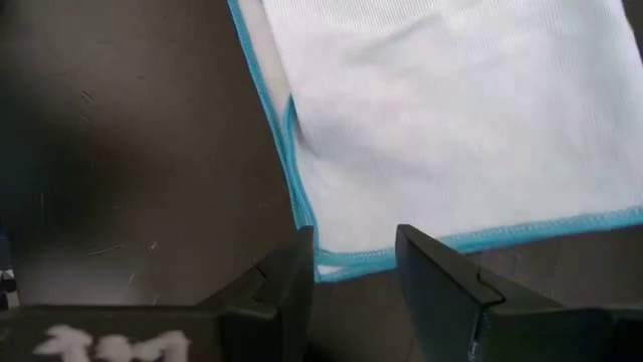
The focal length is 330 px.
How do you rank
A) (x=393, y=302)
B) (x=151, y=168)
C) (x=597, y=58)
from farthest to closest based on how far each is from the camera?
(x=151, y=168) > (x=393, y=302) > (x=597, y=58)

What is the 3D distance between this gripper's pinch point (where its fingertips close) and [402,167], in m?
0.07

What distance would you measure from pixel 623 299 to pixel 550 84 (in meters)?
0.10

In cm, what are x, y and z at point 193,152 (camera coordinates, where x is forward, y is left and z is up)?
(20.5, 8.2, 1.9)

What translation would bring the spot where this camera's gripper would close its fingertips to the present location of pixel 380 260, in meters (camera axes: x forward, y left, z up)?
(0.067, -0.020, -0.024)

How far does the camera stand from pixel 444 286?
2.79 inches

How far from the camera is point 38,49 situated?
0.768 feet

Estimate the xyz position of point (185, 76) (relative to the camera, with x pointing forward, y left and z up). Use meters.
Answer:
(0.201, 0.085, 0.066)

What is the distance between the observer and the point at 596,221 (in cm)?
14.5

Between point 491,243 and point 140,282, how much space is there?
8.92 inches

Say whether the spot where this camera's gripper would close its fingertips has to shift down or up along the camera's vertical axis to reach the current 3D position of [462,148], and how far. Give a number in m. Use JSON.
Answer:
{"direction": "up", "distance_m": 0.035}

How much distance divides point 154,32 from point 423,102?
0.17 metres

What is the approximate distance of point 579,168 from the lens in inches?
5.74

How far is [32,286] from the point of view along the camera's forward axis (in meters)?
0.26

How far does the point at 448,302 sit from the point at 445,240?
10.3cm

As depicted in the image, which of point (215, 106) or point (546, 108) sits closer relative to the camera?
point (546, 108)

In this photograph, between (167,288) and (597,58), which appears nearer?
(597,58)

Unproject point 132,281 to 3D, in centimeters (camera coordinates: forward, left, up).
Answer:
(23.0, 13.6, -7.0)

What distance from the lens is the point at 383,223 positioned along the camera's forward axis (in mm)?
175

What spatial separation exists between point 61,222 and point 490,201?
29.4 centimetres

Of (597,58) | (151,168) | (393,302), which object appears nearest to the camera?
(597,58)

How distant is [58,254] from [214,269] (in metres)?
0.14

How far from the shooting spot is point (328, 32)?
6.80 inches

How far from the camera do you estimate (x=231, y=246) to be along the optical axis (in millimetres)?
204

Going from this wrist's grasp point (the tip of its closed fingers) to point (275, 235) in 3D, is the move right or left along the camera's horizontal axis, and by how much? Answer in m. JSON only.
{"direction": "left", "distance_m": 0.039}

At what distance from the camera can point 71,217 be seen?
242 mm

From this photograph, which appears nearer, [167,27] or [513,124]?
[513,124]
